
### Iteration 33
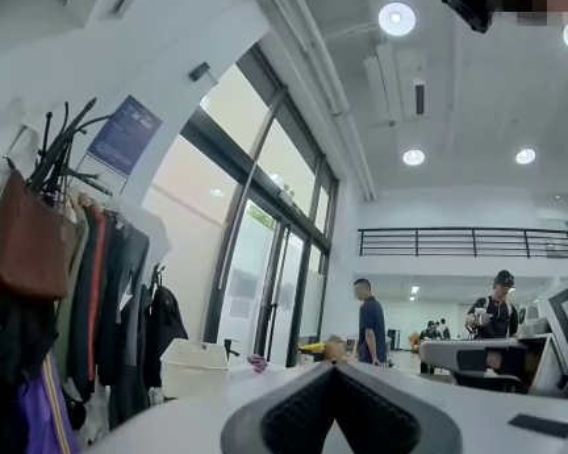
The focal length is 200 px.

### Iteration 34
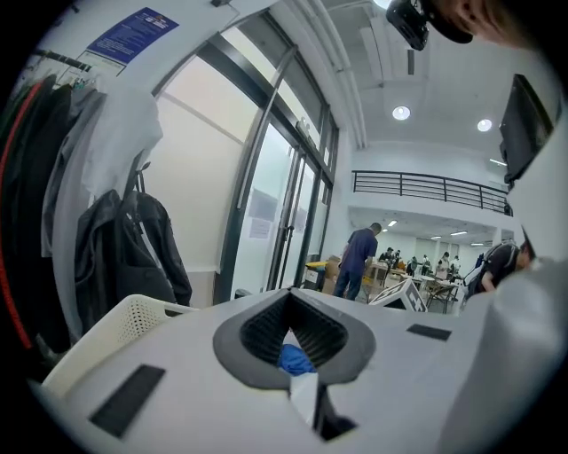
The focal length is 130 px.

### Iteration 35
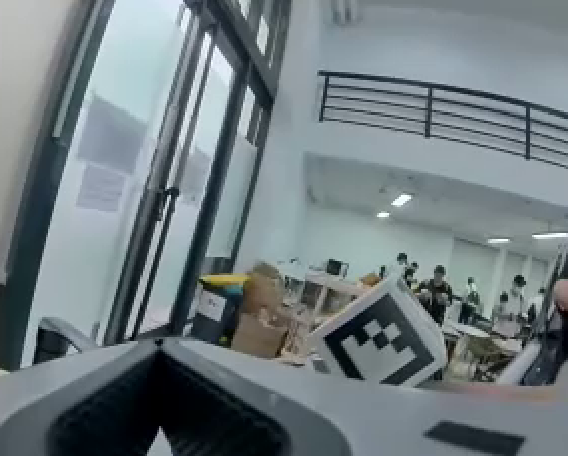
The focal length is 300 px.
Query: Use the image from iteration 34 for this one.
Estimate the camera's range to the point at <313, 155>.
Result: Approx. 2.17 metres
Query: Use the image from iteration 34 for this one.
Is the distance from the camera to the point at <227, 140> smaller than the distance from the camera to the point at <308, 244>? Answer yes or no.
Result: Yes
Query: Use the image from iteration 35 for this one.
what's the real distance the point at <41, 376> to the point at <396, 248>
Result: Approx. 5.83 metres
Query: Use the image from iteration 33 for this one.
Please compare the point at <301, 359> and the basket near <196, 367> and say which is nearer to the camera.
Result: The basket near <196, 367>
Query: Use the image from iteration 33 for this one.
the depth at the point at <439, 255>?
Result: Approx. 3.82 metres
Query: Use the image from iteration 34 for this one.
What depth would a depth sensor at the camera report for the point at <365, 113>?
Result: Approx. 3.01 metres
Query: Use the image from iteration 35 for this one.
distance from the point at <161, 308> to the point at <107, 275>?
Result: Approx. 0.77 metres
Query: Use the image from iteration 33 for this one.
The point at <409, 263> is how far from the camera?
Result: Approx. 4.16 metres
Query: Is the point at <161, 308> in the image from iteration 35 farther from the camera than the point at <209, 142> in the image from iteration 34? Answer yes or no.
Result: Yes
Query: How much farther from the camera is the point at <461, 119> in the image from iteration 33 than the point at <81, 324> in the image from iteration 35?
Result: 1.78 metres
